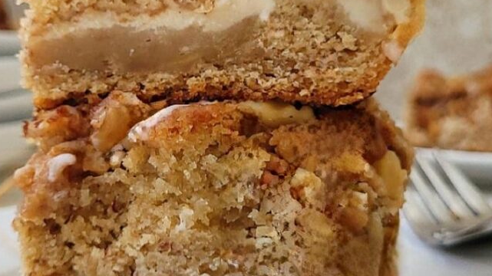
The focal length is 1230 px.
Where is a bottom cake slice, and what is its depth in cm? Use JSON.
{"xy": [213, 237], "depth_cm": 20.2}
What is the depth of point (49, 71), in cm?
20.7
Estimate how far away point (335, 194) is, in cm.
19.8
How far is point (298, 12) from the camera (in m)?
0.20
